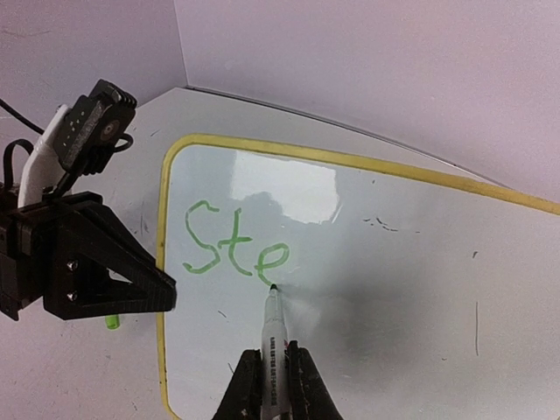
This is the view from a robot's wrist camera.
Q: Are the camera and pixel column 169, row 307 separated by more than 300 millimeters? Write 1 for yes and 0 for no.
A: 0
Q: Can you tell if pixel column 244, row 244 is more than 300 millimeters away from the camera? Write 1 for yes and 0 for no.
A: 0
Q: How far is it from pixel column 244, row 244 over to pixel column 423, row 247?
A: 87 millimeters
